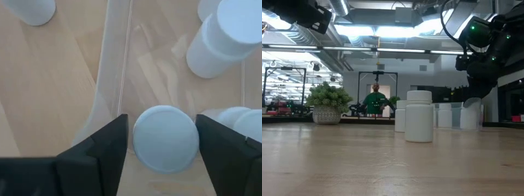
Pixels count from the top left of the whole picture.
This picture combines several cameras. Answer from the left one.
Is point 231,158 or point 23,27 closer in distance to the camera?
point 231,158

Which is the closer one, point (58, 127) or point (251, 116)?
point (251, 116)

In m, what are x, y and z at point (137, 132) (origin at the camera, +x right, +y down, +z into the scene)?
(0.004, 0.018, 0.092)

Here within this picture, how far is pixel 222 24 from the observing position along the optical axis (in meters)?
0.098

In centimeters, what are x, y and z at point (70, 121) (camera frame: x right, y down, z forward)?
(-5.8, 2.3, 17.4)

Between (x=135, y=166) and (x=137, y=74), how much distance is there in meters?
0.087

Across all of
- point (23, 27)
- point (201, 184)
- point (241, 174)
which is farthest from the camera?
point (23, 27)

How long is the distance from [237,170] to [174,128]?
0.034 metres

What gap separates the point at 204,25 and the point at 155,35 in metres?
0.065

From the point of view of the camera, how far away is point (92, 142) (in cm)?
7.3

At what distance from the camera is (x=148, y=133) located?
9.1 centimetres

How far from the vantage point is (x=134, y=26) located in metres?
0.184

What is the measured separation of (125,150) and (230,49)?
0.089m

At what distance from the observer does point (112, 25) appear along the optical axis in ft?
0.612

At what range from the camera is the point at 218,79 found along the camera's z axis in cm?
16.5

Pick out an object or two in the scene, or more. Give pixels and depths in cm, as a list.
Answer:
- pill bottle [165, 138]: 9.0 cm

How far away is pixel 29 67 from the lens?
0.188m

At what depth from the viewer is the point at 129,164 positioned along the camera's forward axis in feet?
0.533
